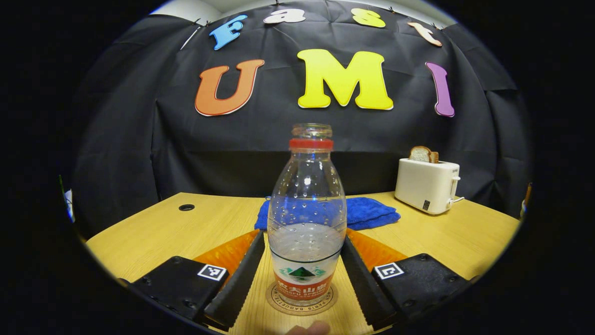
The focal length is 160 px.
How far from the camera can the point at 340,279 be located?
0.524 ft

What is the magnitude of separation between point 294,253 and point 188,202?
0.484 m

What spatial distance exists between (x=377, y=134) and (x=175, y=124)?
0.764m

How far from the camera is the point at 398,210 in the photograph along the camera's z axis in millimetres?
360

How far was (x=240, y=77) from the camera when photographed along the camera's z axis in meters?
0.471

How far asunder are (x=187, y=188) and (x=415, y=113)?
3.172 ft

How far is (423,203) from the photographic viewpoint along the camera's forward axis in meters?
0.320

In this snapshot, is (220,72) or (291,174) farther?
(220,72)

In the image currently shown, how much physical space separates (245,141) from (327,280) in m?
0.467

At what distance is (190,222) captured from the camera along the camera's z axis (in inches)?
11.91

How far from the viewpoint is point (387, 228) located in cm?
28.3

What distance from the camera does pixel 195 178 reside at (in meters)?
0.529

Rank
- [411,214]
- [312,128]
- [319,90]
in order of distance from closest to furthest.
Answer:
[312,128] → [411,214] → [319,90]

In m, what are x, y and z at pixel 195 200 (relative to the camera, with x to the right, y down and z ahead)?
(-0.346, 0.128, 0.448)

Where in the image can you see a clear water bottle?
[307,208]

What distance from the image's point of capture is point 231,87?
47.7 centimetres

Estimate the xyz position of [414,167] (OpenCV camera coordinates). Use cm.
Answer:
(33.5, 0.2, 36.8)

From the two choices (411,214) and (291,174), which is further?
(411,214)

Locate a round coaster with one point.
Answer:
[274, 303]
